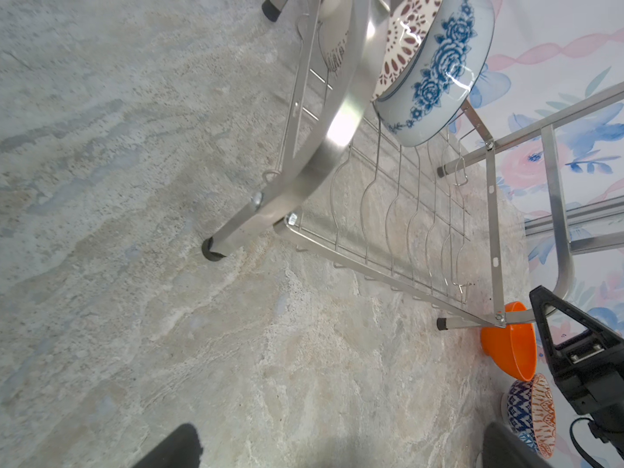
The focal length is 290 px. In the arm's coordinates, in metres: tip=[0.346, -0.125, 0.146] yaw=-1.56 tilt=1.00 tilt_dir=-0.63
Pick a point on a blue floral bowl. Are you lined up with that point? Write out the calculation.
Blue floral bowl: pixel (416, 106)
Where the gripper would land if lowered vertically: (203, 395)
Offset right in the picture ~ 0.105 m
Offset up in the picture ~ 0.203 m
Picture right, in the arm's axes = (cos(yaw), sin(yaw)) = (cos(-1.56), sin(-1.56)) = (0.011, -1.000)
Picture up, in the arm's axes = (-sin(yaw), cos(yaw)) = (1.000, 0.011)
Move = offset right * picture right + offset up * picture up = 0.105 * (0.011, -1.000) + 0.203 * (1.000, 0.011) = (0.204, -0.103) m
Target = tip + move = (0.346, -0.125) + (0.204, -0.103) = (0.550, -0.228) m
Distance to move = sqrt(0.204**2 + (-0.103)**2) = 0.229 m
Lined up (within 0.02 m)? 0.229 >= 0.02, so no
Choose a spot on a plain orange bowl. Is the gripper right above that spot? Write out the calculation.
Plain orange bowl: pixel (510, 342)
Where the gripper would land if lowered vertically: (203, 395)
Offset right in the picture ~ 0.395 m
Offset up in the picture ~ 0.040 m
Picture right, in the arm's axes = (cos(yaw), sin(yaw)) = (cos(-1.56), sin(-1.56)) = (0.011, -1.000)
Picture up, in the arm's axes = (-sin(yaw), cos(yaw)) = (1.000, 0.011)
Move = offset right * picture right + offset up * picture up = 0.395 * (0.011, -1.000) + 0.040 * (1.000, 0.011) = (0.044, -0.395) m
Target = tip + move = (0.346, -0.125) + (0.044, -0.395) = (0.390, -0.520) m
Distance to move = sqrt(0.044**2 + (-0.395)**2) = 0.397 m
Lined up (within 0.02 m)? 0.397 >= 0.02, so no
